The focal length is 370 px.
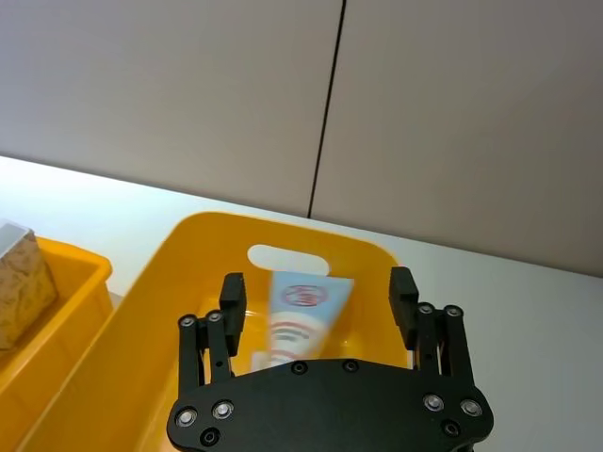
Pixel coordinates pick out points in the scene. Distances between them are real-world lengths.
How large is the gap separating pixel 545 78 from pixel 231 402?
1.372 ft

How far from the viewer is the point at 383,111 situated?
42.4cm

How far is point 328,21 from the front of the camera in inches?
14.58

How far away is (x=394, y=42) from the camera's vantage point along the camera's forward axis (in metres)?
0.372

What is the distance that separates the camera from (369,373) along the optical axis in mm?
119

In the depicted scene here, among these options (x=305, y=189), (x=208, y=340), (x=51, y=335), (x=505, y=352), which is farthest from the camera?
(x=305, y=189)

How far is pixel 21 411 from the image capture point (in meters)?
0.276

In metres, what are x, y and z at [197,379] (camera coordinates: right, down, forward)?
(-0.037, 0.055, 0.131)

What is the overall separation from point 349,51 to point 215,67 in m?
0.155

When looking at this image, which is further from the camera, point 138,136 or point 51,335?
point 138,136

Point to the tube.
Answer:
[301, 312]

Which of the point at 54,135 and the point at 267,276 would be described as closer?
the point at 267,276

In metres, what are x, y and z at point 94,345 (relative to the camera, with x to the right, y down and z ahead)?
(-0.134, 0.077, 0.237)

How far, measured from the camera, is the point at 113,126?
0.508 m

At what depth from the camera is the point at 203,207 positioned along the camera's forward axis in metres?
0.533

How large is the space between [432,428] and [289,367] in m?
0.046

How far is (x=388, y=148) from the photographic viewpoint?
1.494 feet

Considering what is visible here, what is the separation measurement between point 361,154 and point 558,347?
0.332m
